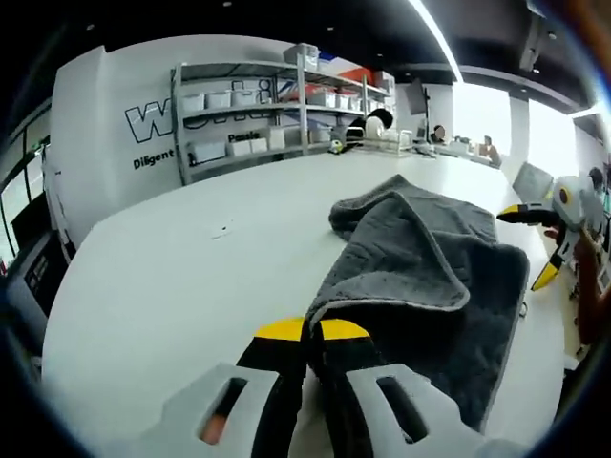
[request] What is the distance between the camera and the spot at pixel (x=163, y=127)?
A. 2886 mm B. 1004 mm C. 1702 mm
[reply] C.
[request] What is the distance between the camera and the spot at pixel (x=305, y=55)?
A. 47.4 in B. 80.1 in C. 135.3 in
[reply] B.
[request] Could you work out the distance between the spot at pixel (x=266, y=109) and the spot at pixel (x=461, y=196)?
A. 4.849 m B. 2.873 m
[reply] B.
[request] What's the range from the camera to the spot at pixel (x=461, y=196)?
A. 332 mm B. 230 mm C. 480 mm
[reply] C.
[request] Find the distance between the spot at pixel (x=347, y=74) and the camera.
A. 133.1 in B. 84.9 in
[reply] A.
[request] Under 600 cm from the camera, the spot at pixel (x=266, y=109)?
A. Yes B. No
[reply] A.
